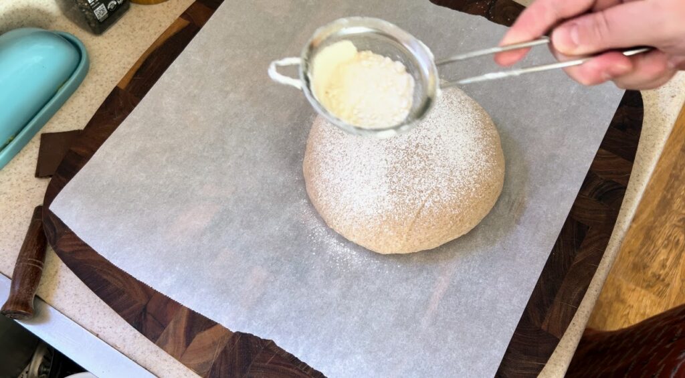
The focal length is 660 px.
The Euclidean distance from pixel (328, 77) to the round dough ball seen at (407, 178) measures 12.9 cm.
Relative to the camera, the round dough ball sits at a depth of 64.2 cm.
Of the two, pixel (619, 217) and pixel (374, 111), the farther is pixel (619, 217).
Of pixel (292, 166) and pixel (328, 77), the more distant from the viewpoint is pixel (292, 166).
